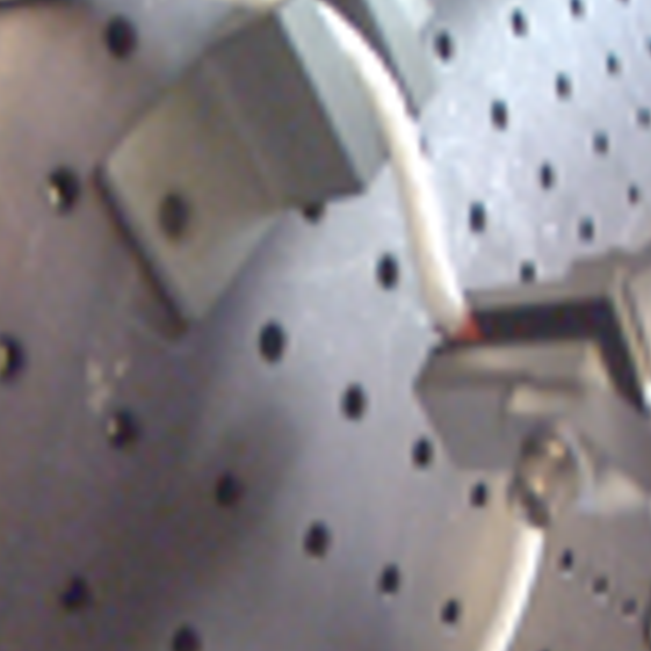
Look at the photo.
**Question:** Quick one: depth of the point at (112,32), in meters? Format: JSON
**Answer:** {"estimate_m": 0.137}

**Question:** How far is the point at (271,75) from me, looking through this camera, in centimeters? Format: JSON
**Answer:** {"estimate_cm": 12.9}

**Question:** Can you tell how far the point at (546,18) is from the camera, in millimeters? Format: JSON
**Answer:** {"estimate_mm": 214}

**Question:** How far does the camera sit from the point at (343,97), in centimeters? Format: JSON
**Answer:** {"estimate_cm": 12.8}

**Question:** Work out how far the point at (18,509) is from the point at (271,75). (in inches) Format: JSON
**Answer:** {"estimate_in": 2.8}

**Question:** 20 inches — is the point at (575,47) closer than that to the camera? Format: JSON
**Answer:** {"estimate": true}

